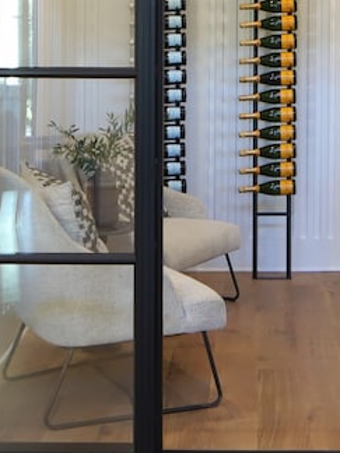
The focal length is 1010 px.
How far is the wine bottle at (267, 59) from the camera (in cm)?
563.7
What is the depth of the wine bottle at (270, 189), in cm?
554.7
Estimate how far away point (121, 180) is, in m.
2.965
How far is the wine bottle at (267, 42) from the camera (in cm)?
553.9
